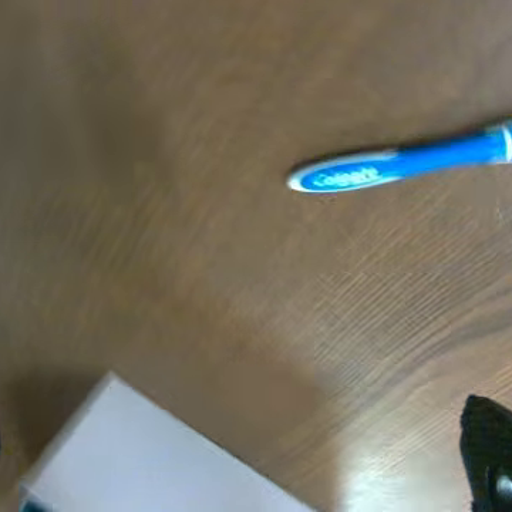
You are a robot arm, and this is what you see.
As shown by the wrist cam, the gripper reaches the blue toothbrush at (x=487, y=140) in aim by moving up.
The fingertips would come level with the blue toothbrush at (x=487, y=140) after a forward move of 10.7 centimetres.
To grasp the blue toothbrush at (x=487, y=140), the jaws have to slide right.
